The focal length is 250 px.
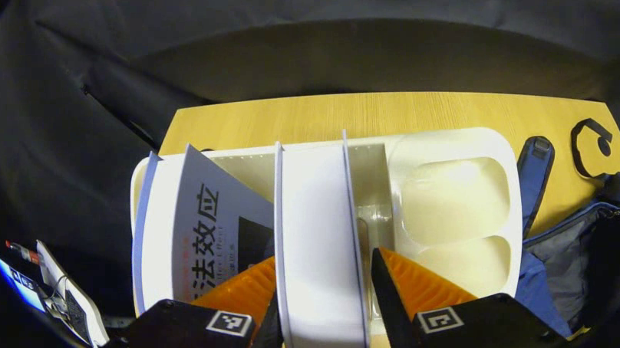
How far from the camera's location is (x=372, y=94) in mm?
405

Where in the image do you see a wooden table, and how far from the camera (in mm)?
[384, 108], 388 mm

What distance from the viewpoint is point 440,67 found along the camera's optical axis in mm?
316

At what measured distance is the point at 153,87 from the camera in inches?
17.19

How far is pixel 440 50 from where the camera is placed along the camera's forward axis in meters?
0.283

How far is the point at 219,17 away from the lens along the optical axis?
269 millimetres

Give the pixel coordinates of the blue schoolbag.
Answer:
(561, 238)

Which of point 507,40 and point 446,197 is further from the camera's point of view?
point 507,40

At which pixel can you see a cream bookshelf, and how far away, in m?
(461, 147), 0.148 m

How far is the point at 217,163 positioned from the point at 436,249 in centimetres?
18.7

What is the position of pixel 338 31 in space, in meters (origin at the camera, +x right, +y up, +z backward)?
(0.034, 0.225, -0.282)

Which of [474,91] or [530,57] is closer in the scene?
[530,57]

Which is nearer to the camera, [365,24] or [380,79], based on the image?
[365,24]

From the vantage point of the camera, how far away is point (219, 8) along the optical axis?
0.834 feet

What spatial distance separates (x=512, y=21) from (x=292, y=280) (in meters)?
0.425

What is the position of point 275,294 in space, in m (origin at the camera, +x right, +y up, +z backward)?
(-0.017, -0.063, -0.098)

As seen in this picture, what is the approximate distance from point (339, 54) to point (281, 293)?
0.357 meters

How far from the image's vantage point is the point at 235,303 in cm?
8.7

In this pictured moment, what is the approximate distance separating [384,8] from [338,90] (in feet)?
0.656

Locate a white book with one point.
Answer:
(322,270)

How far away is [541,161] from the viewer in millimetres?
259
